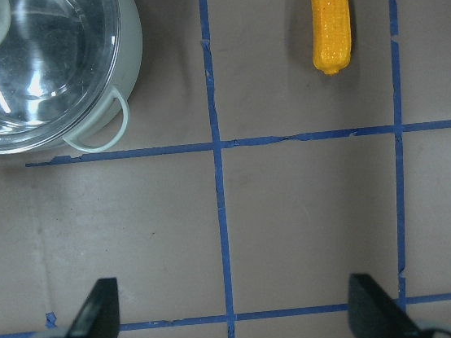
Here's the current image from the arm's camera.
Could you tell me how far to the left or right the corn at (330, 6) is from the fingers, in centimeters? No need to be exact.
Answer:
13 to the right
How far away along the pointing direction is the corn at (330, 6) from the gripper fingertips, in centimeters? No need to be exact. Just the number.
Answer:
29
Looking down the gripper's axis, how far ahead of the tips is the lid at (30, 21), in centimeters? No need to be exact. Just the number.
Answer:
24
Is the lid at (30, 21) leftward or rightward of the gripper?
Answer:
left
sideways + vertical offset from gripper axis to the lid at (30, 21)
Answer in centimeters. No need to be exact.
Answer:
19 to the left, then 17 up
